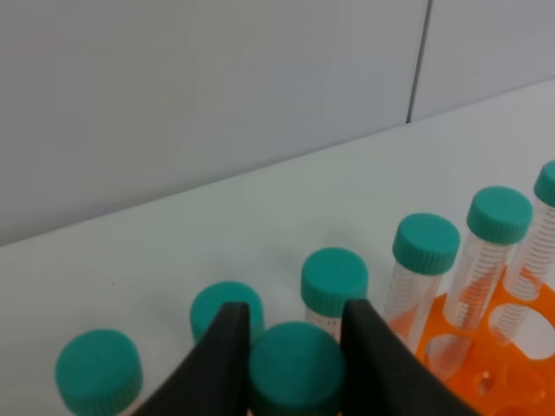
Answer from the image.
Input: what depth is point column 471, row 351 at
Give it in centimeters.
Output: 24.7cm
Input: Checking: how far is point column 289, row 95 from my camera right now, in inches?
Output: 15.8in
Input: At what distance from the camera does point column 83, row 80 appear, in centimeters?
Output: 31.6cm
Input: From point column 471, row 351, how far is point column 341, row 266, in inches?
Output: 4.4in
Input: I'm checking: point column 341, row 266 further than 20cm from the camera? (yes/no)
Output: no
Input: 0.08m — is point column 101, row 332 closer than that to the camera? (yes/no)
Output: no
